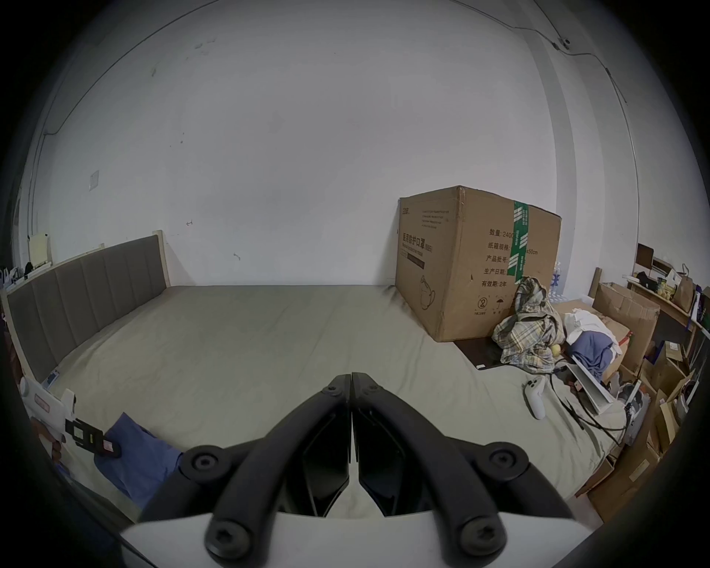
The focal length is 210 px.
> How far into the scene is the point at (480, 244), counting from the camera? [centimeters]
Approximately 55.5 cm
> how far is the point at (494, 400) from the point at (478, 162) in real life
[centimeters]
Approximately 127.1 cm
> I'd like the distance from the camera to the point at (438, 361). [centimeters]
Approximately 55.5 cm
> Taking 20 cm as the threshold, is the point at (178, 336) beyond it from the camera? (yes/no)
Yes
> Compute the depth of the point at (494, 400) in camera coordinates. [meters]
Approximately 0.391 m
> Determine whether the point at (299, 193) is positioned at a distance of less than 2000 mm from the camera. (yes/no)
Yes
